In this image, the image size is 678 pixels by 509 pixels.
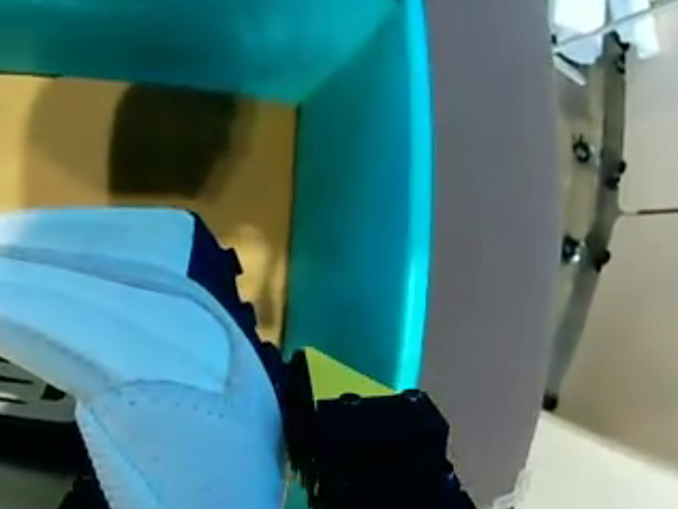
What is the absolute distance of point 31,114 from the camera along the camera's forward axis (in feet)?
0.67

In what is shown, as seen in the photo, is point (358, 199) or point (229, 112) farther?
point (229, 112)

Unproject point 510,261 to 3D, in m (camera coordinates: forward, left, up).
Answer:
(0.339, -0.134, -0.010)

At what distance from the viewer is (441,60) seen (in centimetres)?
30.6

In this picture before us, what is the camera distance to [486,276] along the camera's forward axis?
0.33 meters

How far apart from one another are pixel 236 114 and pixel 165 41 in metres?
0.08

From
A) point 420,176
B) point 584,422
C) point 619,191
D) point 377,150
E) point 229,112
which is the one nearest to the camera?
point 420,176

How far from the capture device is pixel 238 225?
0.841 feet

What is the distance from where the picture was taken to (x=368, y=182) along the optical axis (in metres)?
0.17

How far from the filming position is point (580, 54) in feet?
4.29

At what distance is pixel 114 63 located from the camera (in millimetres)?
196

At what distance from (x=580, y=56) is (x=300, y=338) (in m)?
1.57

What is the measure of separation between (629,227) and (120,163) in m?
1.54

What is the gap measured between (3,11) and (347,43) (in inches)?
5.87

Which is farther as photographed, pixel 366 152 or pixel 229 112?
pixel 229 112

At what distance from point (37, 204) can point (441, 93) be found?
0.910 ft

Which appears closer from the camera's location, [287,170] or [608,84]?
[287,170]

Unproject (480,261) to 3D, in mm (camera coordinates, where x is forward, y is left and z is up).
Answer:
(327, -105, -8)

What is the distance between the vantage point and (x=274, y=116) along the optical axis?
0.26m

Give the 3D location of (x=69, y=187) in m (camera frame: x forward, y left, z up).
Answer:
(0.219, 0.150, 0.034)

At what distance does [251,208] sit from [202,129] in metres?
0.05

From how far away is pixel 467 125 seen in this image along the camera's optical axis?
0.32 m

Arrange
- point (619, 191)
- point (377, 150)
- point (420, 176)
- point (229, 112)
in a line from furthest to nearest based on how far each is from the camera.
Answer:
point (619, 191)
point (229, 112)
point (377, 150)
point (420, 176)
